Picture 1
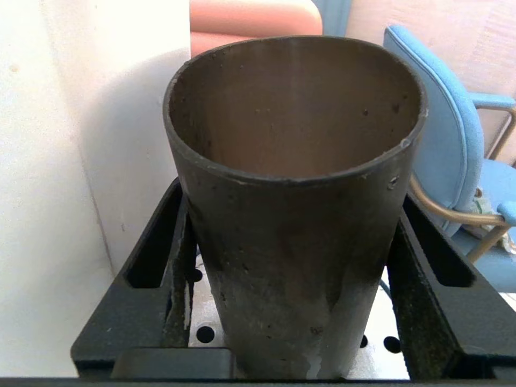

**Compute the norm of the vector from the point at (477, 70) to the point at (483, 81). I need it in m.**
Around 0.046 m.

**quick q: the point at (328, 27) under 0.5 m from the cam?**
No.

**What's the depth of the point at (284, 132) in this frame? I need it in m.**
Around 0.147 m.

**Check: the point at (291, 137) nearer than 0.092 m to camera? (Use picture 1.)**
No.

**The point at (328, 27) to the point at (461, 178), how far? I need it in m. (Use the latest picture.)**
Around 0.620 m.

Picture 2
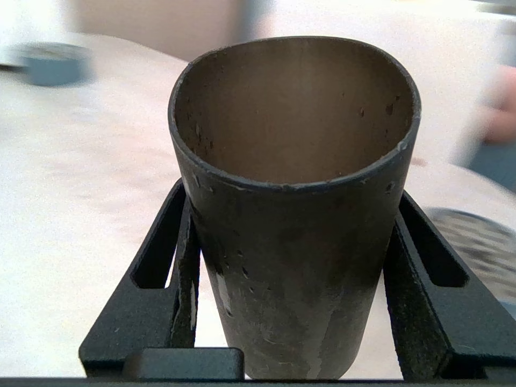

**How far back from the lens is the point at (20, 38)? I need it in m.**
Around 0.720 m.

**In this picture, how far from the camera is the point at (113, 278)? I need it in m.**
Around 0.340 m.

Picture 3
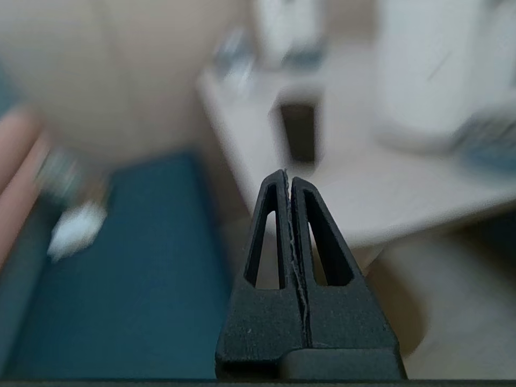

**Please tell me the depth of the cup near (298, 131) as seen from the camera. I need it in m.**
Around 0.566 m.

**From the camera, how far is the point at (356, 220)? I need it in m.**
Around 0.502 m.

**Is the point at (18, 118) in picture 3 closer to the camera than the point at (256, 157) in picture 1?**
No.

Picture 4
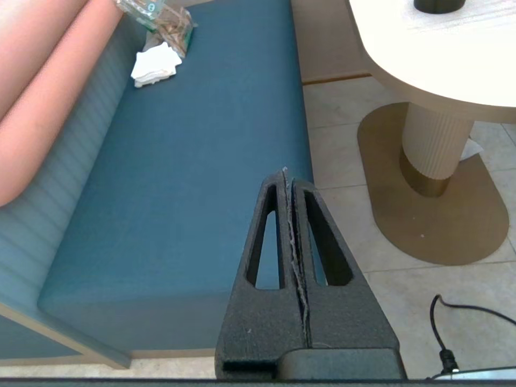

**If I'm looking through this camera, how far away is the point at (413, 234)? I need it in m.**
Around 1.008 m.

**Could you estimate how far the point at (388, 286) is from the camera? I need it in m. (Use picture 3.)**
Around 1.242 m.

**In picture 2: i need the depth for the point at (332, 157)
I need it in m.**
Around 0.135 m.

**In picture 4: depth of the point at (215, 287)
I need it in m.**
Around 0.597 m.

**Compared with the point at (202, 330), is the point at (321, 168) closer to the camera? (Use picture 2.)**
Yes.

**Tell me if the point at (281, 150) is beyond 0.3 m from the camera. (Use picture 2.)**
No.

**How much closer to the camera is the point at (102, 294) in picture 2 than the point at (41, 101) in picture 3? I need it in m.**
0.999 m.

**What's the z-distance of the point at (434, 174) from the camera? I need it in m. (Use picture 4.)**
Around 1.053 m.

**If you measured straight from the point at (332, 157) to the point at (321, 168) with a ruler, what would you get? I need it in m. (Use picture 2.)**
Around 0.008 m.

